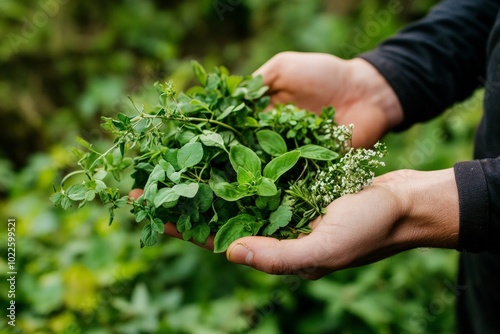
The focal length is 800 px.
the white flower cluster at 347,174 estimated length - 0.060 meters.
